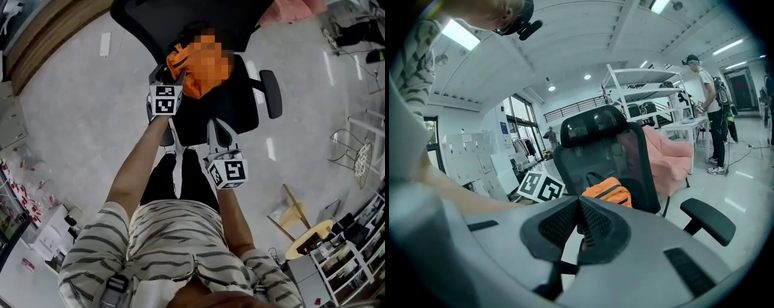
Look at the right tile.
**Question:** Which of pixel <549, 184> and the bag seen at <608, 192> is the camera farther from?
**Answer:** The bag seen at <608, 192>.

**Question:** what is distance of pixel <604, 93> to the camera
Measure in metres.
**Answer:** 1.663 m.

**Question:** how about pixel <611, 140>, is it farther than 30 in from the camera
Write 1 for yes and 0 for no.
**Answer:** 0

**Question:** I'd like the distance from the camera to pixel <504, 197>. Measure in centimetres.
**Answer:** 160.2 cm.

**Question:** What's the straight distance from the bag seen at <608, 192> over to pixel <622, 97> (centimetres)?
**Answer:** 138.3 cm.

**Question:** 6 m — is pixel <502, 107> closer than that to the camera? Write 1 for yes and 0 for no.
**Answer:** 1

